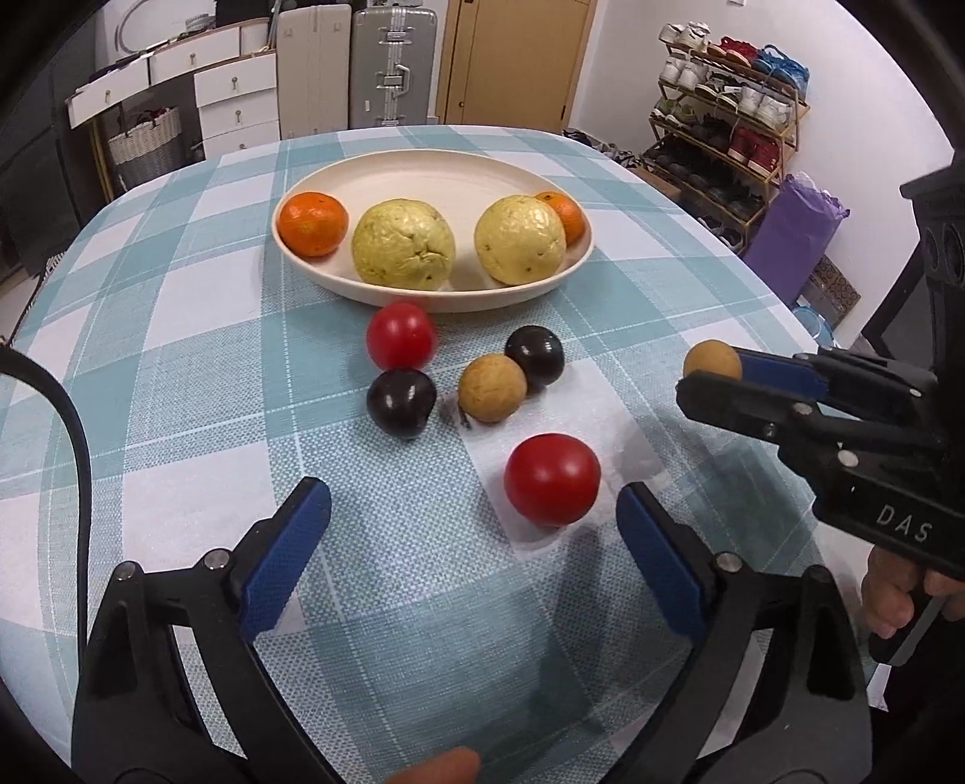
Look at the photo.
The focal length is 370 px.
- If the image were spun half a turn in its own plane, would the dark plum at (401, 403) lie to the left or right of the red tomato at (552, 478)?
= right
- If the arm picks up objects in order from the right of the image to the left, which does it grab first, the red tomato at (552, 478) or the dark plum at (401, 403)?
= the red tomato
